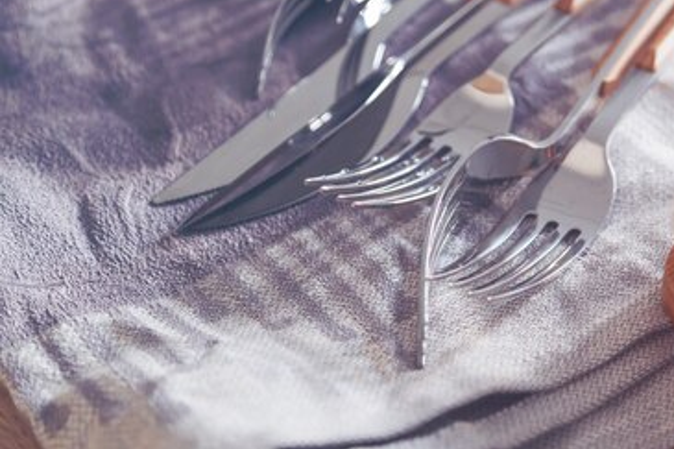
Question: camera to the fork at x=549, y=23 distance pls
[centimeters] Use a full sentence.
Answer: The range from the camera to the fork at x=549, y=23 is 58.6 centimeters.

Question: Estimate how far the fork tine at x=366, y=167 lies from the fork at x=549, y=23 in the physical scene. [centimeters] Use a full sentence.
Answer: The fork tine at x=366, y=167 lies at a distance from the fork at x=549, y=23 of about 7.8 centimeters.

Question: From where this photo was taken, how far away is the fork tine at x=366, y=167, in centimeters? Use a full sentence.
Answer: The range from the camera to the fork tine at x=366, y=167 is 53.8 centimeters.

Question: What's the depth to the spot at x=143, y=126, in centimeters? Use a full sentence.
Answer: Measured from the camera, the spot at x=143, y=126 is 55.6 centimeters away.

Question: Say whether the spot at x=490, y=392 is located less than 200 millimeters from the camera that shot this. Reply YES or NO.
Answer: NO

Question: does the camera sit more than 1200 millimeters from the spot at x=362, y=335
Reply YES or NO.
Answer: NO

